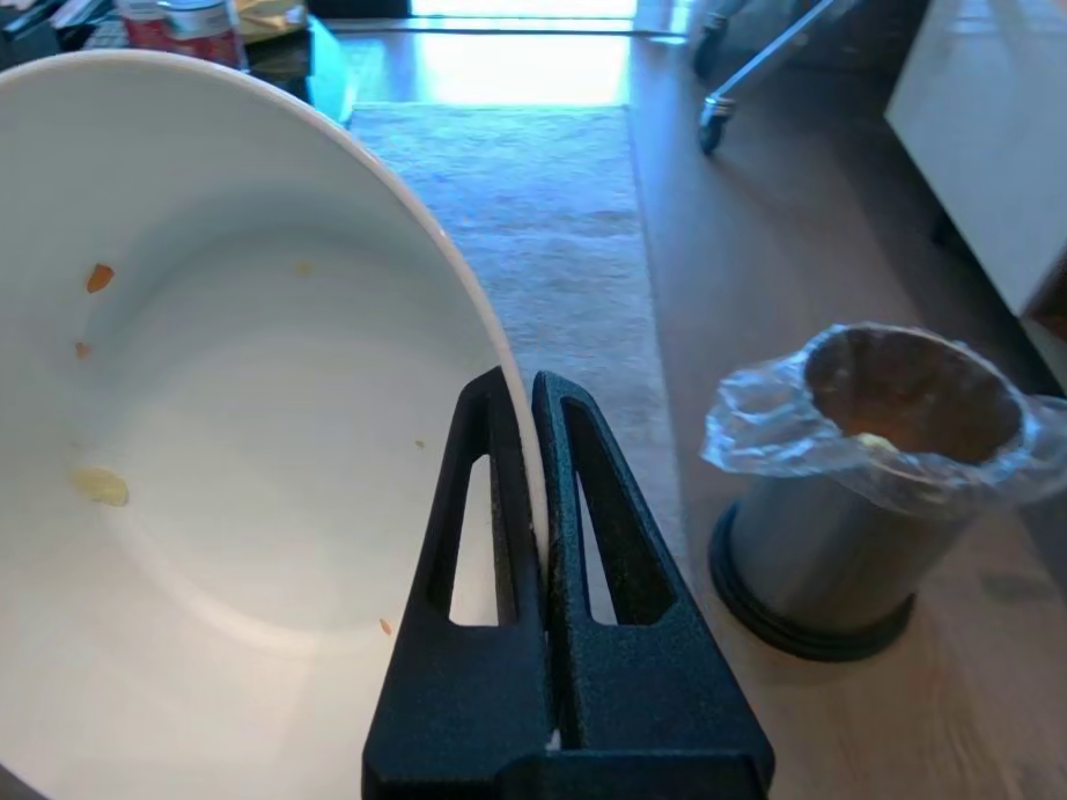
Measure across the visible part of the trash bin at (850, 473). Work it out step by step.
Real size ≈ 36.1 cm
Opposite edges: (717, 588), (984, 359)
Apparent size = √((984 - 717)² + (588 - 359)²) = 352 px
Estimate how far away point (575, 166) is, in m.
1.513
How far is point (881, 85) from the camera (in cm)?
170.7
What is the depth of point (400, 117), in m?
1.680
